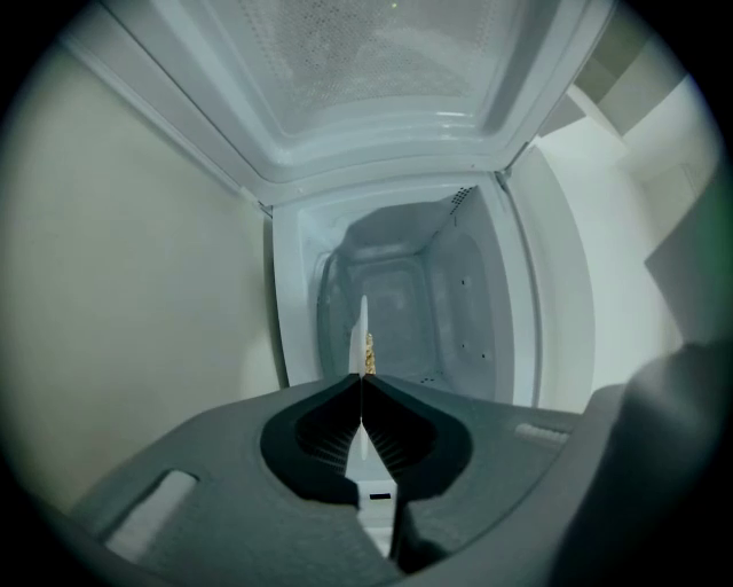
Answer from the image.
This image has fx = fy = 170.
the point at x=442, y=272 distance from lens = 30.8 centimetres.
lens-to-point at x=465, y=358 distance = 26.1 centimetres.
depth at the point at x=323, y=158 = 10.8 centimetres.
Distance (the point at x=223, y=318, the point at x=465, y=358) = 33.0 centimetres.
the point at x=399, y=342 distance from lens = 39.5 centimetres.
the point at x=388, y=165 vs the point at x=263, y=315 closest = The point at x=388, y=165.
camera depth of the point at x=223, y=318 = 10.4 centimetres.
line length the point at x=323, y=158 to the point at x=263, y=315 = 14.4 centimetres.
